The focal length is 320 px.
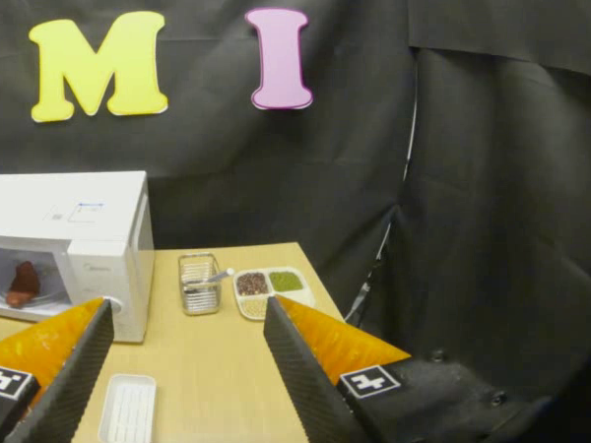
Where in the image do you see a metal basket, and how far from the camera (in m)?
[198,281], 0.612 m

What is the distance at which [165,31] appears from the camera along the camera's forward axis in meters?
0.59

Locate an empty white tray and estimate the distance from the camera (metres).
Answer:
[129, 410], 0.341 metres

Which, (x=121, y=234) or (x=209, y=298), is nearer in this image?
(x=121, y=234)

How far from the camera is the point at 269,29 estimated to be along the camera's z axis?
66.1cm

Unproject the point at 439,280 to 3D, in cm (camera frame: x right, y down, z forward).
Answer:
(48.6, 22.1, 93.8)

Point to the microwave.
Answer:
(83, 218)

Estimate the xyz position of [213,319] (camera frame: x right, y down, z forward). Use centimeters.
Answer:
(-14.4, 21.8, 57.3)

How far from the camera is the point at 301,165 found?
0.88m

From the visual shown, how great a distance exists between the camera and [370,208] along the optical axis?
1.04 metres

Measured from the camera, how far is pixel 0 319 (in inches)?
15.90

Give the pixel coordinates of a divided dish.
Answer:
[270,289]

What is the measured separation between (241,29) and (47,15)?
51.0cm

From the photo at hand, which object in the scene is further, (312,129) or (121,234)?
(312,129)

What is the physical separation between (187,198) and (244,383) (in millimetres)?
565

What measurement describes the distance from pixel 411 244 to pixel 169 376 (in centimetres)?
86.1

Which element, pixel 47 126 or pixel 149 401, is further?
pixel 47 126

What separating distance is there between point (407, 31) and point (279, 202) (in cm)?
74.0

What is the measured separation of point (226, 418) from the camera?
388 millimetres

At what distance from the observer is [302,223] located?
3.222ft

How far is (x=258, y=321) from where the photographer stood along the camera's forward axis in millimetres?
591
